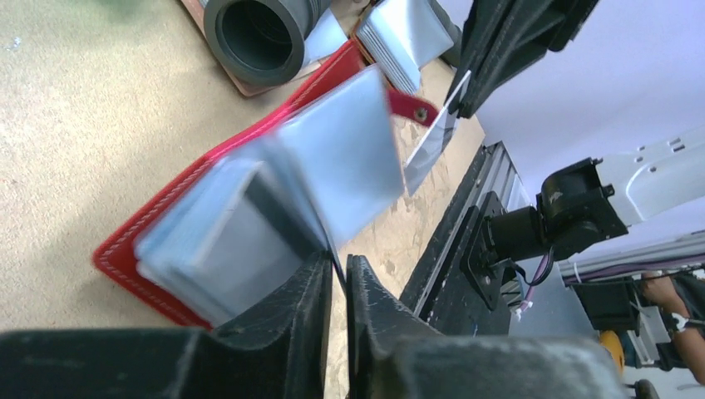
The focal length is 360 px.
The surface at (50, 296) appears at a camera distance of 13.1 cm.
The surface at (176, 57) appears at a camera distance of 20.6 cm.
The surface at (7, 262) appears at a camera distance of 12.5 cm.
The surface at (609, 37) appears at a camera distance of 54.9 cm.
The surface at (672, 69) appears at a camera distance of 53.3 cm.
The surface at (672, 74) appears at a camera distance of 53.5 cm.
